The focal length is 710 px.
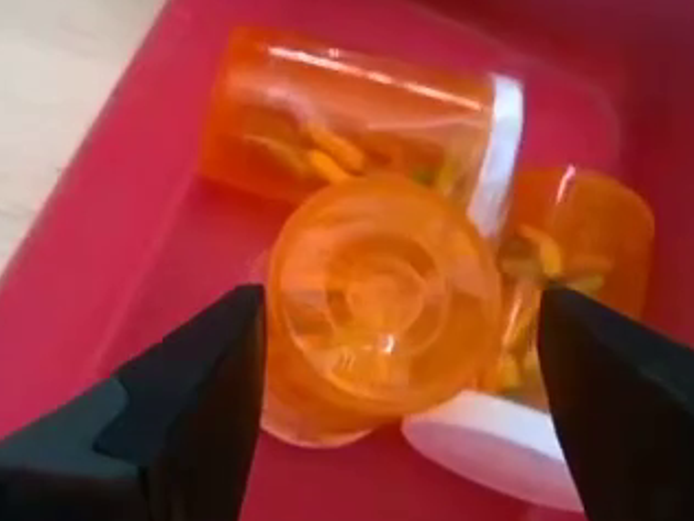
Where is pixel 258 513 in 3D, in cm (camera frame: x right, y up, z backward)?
(-2.0, -5.7, -16.3)

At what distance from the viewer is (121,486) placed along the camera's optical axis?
0.201ft

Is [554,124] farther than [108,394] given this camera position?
Yes

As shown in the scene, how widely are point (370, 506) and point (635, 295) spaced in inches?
3.21

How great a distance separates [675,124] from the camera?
197 mm

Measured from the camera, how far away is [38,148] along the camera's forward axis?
0.176 metres

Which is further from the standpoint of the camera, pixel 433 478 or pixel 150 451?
pixel 433 478

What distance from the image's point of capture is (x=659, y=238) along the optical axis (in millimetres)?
181

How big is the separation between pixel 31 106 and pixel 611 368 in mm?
156

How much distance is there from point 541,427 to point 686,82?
0.369ft

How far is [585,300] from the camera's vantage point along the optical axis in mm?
101

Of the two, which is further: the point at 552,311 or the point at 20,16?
the point at 20,16

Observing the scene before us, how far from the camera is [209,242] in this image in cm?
17.9

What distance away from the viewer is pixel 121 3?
193mm

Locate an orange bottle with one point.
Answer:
(381, 311)

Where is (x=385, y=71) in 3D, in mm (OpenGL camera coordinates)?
(9, 43, -161)

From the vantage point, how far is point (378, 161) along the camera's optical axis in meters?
0.160

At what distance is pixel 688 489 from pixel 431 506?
0.109 meters
